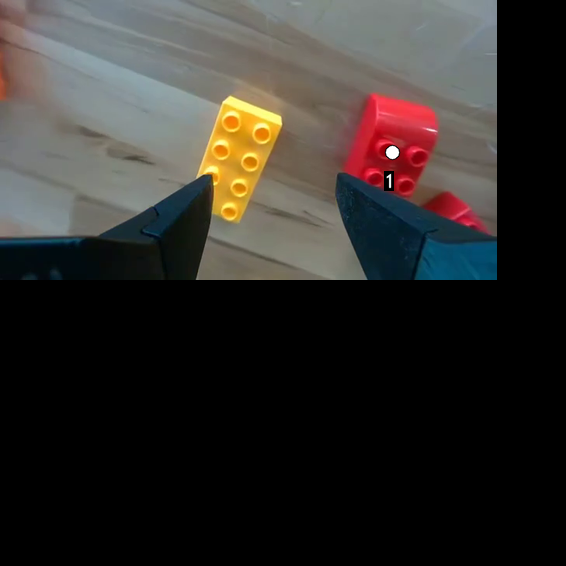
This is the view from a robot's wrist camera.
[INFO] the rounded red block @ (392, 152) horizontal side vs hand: right
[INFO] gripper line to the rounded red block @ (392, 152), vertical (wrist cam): 0.7 centimetres up
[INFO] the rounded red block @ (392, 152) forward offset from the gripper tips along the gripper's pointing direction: 1.8 centimetres
